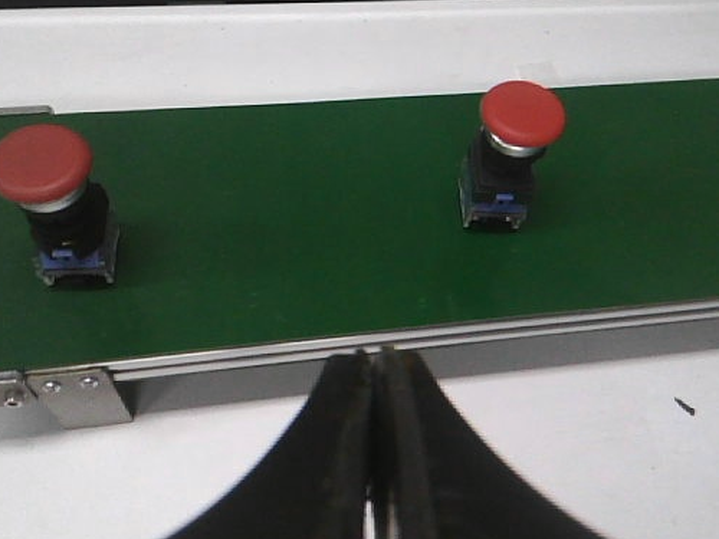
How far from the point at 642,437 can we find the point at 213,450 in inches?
8.95

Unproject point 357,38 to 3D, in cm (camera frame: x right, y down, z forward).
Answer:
(-0.2, -17.3, 52.0)

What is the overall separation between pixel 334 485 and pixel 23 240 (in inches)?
12.06

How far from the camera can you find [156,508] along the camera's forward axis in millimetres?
350

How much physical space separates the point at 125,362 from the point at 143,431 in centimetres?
6.7

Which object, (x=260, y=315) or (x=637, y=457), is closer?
(x=260, y=315)

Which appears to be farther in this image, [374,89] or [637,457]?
[374,89]

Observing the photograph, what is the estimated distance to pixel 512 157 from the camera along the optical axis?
311mm

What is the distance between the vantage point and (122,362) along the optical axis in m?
0.315

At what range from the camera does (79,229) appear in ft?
0.974

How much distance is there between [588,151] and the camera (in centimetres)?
39.1

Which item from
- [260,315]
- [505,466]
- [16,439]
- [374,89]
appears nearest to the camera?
[505,466]

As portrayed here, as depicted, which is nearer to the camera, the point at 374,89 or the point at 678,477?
the point at 678,477

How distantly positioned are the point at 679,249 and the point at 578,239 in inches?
2.05

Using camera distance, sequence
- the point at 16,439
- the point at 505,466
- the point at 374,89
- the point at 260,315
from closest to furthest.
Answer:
the point at 505,466 < the point at 260,315 < the point at 16,439 < the point at 374,89

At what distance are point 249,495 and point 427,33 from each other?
50.0cm

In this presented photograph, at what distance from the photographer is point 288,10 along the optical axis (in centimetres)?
52.8

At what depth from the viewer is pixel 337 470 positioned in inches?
3.19

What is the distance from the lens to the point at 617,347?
41.1 cm

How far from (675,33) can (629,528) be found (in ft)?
1.257

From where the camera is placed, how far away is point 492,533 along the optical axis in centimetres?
6.8

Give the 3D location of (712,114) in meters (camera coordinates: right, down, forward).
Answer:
(0.208, -0.092, 0.411)

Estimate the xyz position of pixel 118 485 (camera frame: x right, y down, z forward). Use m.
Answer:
(-0.117, 0.105, 0.353)
